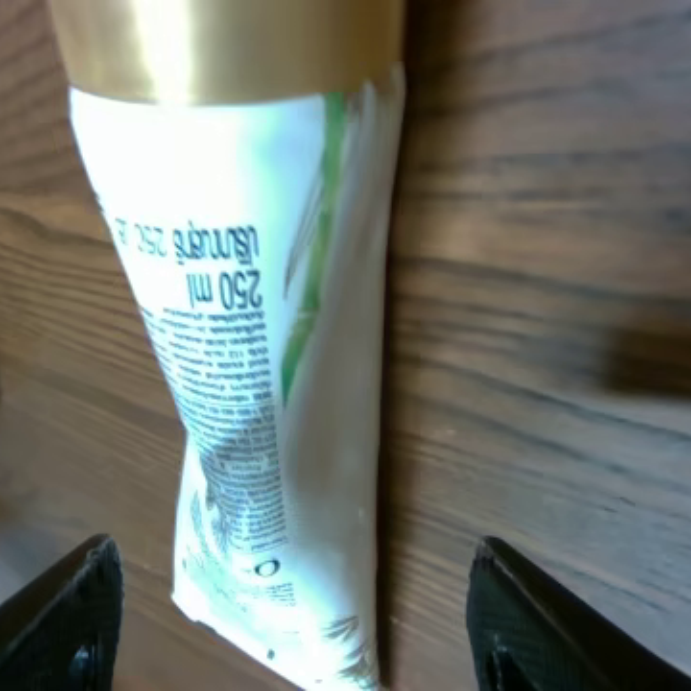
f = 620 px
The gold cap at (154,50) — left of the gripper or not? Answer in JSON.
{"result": true}
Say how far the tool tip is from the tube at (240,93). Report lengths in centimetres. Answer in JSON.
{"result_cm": 6.8}
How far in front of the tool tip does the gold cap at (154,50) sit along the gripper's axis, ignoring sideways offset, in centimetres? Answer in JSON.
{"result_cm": 0.7}
